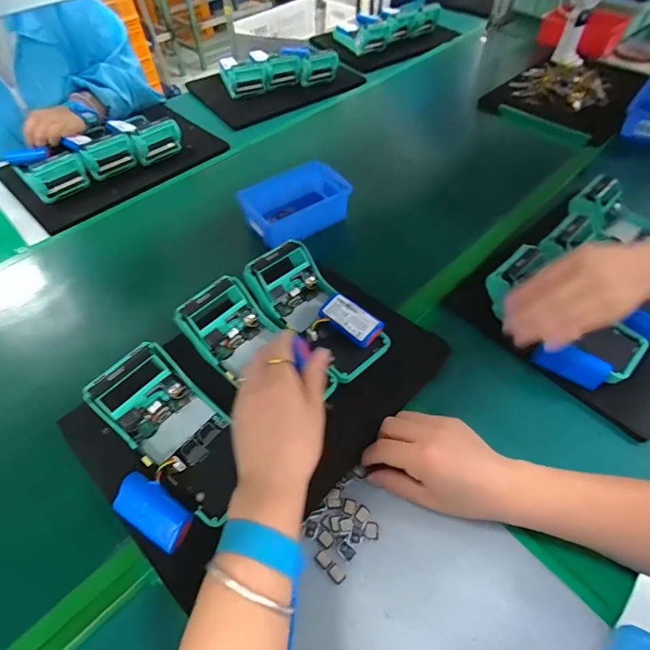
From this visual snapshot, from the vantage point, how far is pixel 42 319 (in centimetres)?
54.7

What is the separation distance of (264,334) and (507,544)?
0.306 meters

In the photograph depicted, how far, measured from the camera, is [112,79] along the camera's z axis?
76.3 cm

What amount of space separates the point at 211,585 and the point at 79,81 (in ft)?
2.870

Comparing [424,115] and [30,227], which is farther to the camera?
[424,115]

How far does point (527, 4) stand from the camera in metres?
1.070

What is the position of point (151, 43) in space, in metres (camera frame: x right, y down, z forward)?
(-0.879, -1.422, 1.967)

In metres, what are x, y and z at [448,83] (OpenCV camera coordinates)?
(0.407, -0.794, 1.282)

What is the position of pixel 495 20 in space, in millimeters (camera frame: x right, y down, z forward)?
(478, -853, 1088)

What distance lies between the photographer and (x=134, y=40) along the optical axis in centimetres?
179.9

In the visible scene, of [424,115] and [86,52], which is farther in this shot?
[424,115]

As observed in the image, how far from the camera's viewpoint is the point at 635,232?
0.555 m

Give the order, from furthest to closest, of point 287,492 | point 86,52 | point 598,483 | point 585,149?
point 86,52 > point 585,149 > point 598,483 > point 287,492

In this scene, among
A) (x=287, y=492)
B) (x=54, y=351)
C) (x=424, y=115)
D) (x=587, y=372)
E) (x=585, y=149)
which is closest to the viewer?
(x=287, y=492)

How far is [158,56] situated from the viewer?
2012 millimetres

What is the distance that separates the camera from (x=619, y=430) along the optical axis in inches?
15.65

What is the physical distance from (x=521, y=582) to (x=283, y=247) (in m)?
0.387

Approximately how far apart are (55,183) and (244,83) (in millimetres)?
437

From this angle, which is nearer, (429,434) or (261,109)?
(429,434)

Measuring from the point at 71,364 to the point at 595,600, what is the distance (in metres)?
0.649

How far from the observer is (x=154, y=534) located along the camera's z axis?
31.7 cm

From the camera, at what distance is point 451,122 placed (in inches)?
57.87

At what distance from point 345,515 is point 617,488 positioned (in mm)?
226
